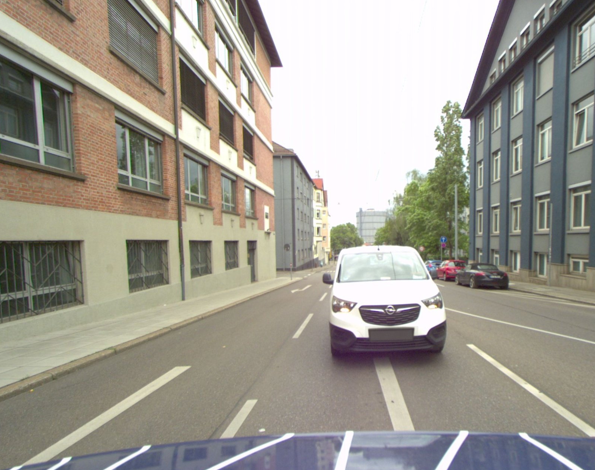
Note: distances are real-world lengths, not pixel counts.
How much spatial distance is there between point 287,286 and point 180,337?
14216mm

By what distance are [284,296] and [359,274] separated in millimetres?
9874

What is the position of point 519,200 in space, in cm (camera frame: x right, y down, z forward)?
(1381, -216, 1935)

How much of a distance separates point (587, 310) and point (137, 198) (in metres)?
14.7

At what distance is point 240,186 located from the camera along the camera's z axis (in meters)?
21.1

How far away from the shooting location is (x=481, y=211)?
26005 mm

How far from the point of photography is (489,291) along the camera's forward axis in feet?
51.1

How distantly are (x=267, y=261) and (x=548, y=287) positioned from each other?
1868cm

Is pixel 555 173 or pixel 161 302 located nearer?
pixel 161 302

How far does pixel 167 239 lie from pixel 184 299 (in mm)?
2483

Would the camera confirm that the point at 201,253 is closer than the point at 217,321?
No

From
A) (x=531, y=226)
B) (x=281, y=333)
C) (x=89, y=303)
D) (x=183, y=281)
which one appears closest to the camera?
(x=281, y=333)

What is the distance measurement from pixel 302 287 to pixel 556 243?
14.4m

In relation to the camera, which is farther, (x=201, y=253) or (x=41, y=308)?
(x=201, y=253)

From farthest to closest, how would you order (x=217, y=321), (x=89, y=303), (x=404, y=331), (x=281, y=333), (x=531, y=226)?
(x=531, y=226) → (x=217, y=321) → (x=89, y=303) → (x=281, y=333) → (x=404, y=331)

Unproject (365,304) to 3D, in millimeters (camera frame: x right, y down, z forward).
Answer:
(996, 998, 4672)

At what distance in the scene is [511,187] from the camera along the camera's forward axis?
20454 millimetres

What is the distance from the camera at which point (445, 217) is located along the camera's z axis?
38.5m

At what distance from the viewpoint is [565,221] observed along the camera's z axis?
577 inches

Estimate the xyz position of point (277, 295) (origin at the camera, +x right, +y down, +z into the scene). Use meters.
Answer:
(-0.84, 3.04, 17.06)

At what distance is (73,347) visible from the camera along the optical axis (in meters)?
7.30

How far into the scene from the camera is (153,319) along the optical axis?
33.9 ft

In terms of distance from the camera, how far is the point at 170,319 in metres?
10.3
